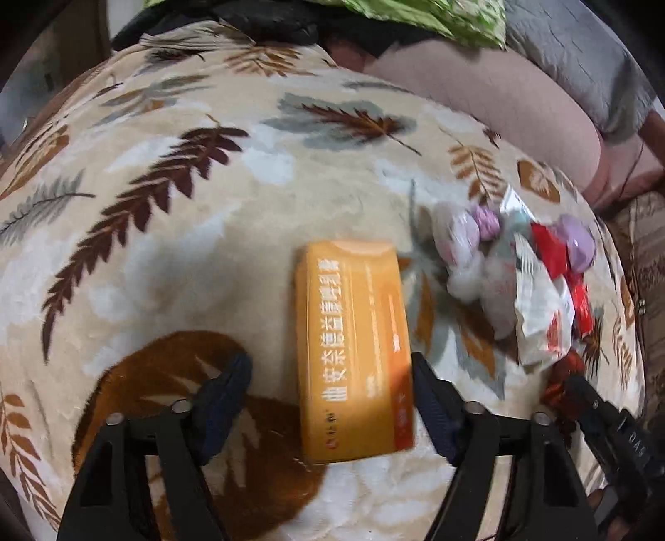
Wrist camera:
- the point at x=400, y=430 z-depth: 0.093 m
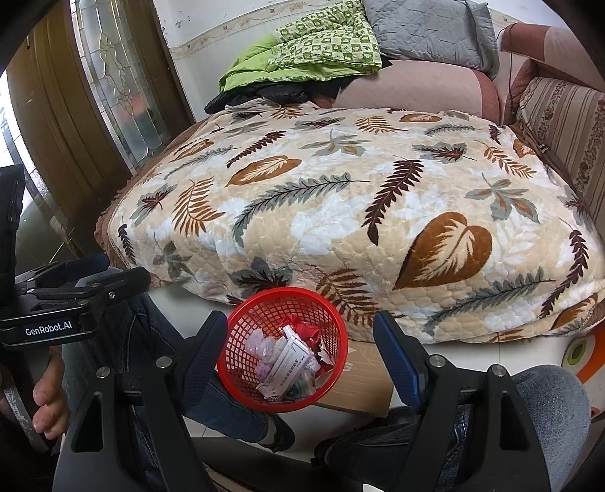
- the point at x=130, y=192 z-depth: 0.598 m
